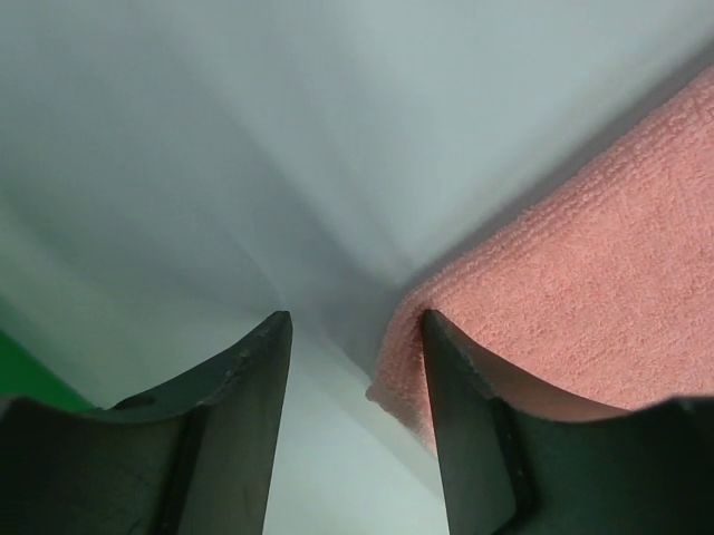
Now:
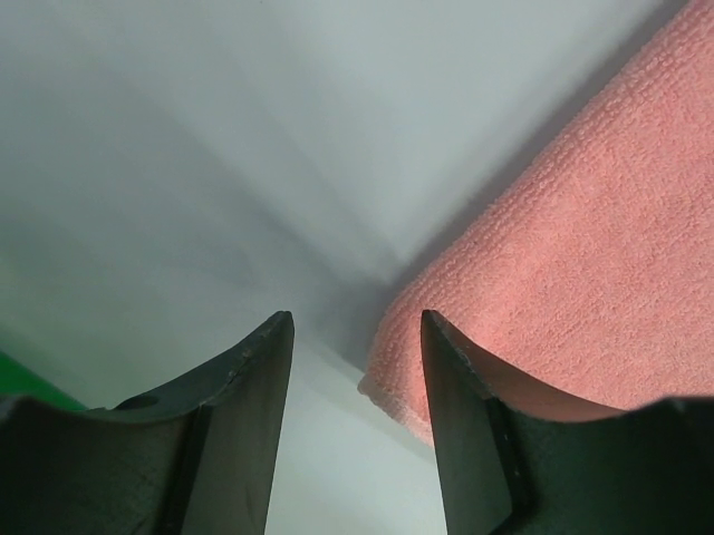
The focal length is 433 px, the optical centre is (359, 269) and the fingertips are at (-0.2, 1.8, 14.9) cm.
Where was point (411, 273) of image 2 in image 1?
[428, 274]
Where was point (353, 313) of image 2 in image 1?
[363, 310]
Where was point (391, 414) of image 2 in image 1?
[403, 420]
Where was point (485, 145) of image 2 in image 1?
[530, 147]
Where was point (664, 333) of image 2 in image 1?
[690, 373]
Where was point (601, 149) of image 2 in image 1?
[657, 168]
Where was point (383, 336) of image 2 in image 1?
[393, 336]
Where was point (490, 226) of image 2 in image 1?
[522, 233]
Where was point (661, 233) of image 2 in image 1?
[704, 266]
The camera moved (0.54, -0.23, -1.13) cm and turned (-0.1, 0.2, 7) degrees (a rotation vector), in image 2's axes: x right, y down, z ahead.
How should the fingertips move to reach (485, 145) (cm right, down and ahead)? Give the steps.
Match in image 1: (530, 147)
Lens distortion: small
Corrected for the turn = (530, 147) rotated by (0.1, -0.2, -7) degrees = (512, 127)
Disparity in x = 512 − 485 = 27 px
Pixels from centre = 512 − 359 = 153 px
Depth = (focal length × move right − pixels from centre × move ahead) / disparity = (433 × 0.54 − 153 × (-1.13)) / 27 = (233.82 − (-172.89)) / 27 = 406.71 / 27 = 15.1 cm
Right of the camera = (x − centre x) × depth / focal length = (485 − 359) × 15.1 / 433 = 4.4 cm
Down from the camera = (y − centre y) × depth / focal length = (145 − 269) × 15.1 / 433 = -4.3 cm
From the fingertips = (right, down, depth) − fingertips = (4.4, -4.3, 15.1) − (-0.2, 1.8, 14.9) = (4.6, -6.1, 0.2) cm
Between the fingers? no
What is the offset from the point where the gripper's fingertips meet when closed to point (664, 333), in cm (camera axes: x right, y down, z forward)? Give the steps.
Match in image 1: (690, 373)
Lens distortion: small
Corrected for the turn = (690, 373) rotated by (0.1, -0.2, -7) degrees = (698, 331)
Disparity in x = 698 − 664 = 34 px
Pixels from centre = 698 − 359 = 339 px
Depth = (focal length × move right − pixels from centre × move ahead) / disparity = (433 × 0.54 − 339 × (-1.13)) / 34 = (233.82 − (-383.07)) / 34 = 616.89 / 34 = 18.1 cm
Right of the camera ≈ 13.0 cm
Down from the camera ≈ 2.8 cm
From the fingertips = (right, down, depth) − fingertips = (13.0, 2.8, 18.1) − (-0.2, 1.8, 14.9) = (13.2, 1.0, 3.2) cm
Between the fingers? no
